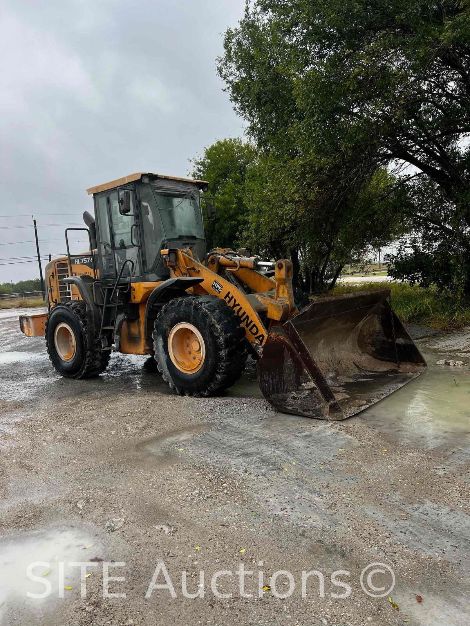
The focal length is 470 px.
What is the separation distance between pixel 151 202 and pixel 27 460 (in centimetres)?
377

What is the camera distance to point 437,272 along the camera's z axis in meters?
10.4

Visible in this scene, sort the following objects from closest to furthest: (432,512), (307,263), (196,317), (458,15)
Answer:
(432,512) < (196,317) < (458,15) < (307,263)

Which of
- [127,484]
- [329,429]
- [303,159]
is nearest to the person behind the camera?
[127,484]

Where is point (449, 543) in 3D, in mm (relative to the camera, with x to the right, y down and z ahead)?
(1191, 1283, 2637)

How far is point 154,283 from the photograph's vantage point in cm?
664

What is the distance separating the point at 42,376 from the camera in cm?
824

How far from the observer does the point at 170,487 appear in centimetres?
345

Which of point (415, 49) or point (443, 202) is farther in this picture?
point (443, 202)

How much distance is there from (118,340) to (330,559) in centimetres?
497

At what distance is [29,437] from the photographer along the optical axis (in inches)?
189

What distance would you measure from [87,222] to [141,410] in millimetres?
3687

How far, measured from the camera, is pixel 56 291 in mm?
9320

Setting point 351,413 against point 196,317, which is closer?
point 351,413

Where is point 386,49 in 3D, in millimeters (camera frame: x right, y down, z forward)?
(2557, -4438, 7984)

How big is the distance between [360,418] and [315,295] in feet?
38.7

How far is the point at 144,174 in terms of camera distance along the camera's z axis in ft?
21.2

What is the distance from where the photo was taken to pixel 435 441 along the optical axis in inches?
157

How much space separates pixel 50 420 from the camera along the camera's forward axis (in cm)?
538

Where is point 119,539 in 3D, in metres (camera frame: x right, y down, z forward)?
(-0.69, 1.35, 2.83)

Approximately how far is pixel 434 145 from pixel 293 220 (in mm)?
3289

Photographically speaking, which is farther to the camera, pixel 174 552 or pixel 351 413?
pixel 351 413

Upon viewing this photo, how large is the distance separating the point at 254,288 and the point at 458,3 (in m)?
5.74
